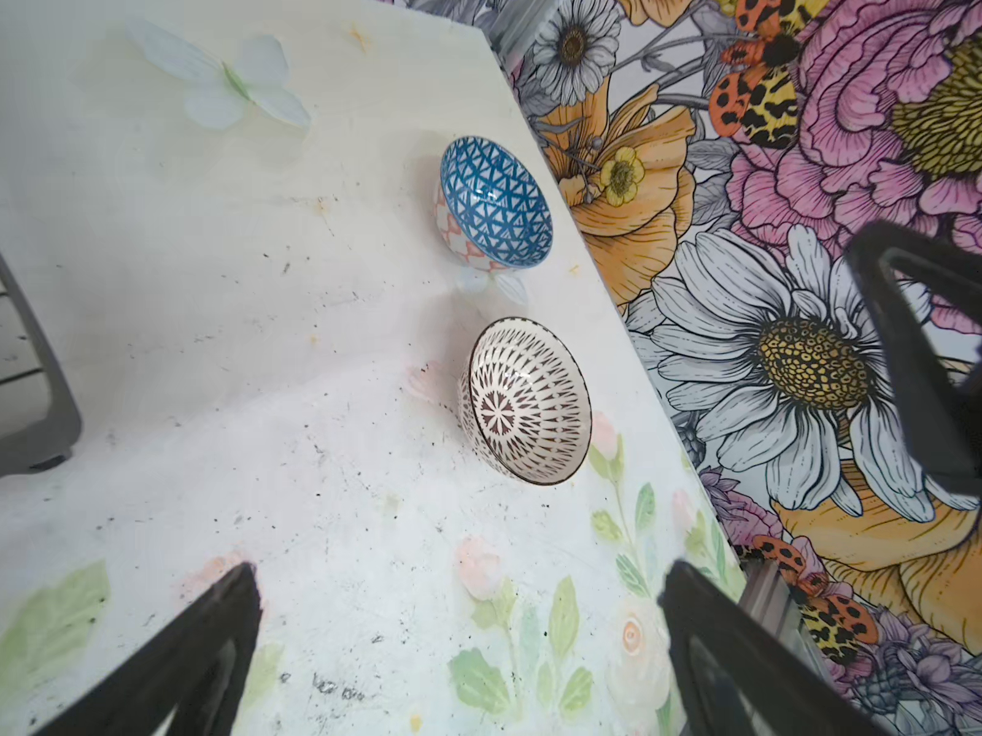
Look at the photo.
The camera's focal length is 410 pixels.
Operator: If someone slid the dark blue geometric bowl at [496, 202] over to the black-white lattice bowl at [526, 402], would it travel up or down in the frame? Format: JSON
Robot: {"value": "down"}
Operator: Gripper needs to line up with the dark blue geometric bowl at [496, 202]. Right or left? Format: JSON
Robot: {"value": "right"}
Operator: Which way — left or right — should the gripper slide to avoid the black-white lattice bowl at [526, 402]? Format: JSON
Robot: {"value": "left"}
